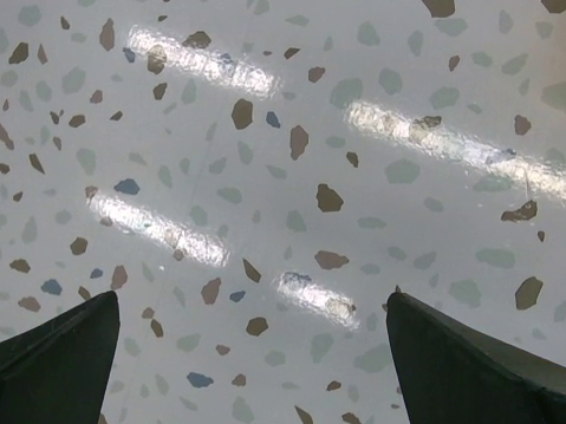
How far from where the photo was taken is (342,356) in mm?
298

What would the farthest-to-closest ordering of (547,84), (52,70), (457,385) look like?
1. (52,70)
2. (547,84)
3. (457,385)

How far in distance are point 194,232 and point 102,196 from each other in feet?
0.25

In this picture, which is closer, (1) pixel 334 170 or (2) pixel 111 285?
(1) pixel 334 170

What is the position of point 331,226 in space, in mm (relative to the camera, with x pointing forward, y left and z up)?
(295, -30, -9)

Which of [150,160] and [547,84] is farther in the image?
[150,160]

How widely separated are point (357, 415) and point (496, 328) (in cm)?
10.3

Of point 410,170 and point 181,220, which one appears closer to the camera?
point 410,170

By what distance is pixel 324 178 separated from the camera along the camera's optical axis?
29.4 centimetres

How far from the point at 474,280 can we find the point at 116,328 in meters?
0.22

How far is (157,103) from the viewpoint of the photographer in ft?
1.03

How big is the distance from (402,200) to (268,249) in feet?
0.29

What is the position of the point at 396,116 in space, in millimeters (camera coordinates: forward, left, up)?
(283, -67, 56)

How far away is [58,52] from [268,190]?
0.18m

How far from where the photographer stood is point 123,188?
324 mm

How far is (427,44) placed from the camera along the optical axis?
27.8 cm

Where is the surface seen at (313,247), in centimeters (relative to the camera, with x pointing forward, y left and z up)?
(29.8, -1.9, -2.3)

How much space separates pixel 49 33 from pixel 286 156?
19.5cm

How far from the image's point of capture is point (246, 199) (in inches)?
12.04

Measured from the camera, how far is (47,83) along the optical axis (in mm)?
332

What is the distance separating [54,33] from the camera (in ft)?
1.08

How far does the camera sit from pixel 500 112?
27.2 centimetres

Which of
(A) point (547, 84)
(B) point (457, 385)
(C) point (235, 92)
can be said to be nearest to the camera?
(B) point (457, 385)
